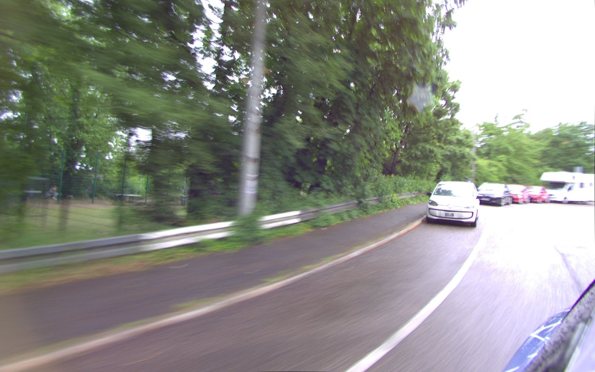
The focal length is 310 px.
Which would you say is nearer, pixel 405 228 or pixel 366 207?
pixel 405 228

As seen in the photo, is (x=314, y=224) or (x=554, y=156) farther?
(x=554, y=156)

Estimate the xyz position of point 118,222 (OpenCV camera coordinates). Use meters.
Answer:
(-3.62, 0.79, 6.35)

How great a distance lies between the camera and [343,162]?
12.5m

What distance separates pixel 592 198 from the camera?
29815mm

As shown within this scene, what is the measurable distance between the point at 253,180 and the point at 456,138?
917 inches

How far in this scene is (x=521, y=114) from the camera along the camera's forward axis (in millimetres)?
38263

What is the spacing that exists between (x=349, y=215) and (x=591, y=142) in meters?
43.4

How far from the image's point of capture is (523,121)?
37.4 m

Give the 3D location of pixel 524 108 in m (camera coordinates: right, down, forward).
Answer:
(30.21, -9.28, 40.23)

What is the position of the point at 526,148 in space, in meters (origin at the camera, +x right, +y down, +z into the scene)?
(25.24, -3.60, 33.34)

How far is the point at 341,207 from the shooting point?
10.3 metres

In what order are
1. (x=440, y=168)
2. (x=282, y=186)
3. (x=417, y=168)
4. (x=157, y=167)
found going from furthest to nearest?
(x=440, y=168) → (x=417, y=168) → (x=282, y=186) → (x=157, y=167)

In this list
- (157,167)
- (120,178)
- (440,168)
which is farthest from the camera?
(440,168)

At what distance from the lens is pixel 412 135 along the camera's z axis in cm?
2234

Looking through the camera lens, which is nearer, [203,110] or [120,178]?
[203,110]

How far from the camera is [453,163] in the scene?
1015 inches

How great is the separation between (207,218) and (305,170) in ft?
18.7

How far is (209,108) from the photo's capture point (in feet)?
22.3

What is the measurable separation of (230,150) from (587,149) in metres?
47.1

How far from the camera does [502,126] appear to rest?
32738 mm

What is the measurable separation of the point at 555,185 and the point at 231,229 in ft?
119

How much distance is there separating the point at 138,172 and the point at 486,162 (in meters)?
31.8
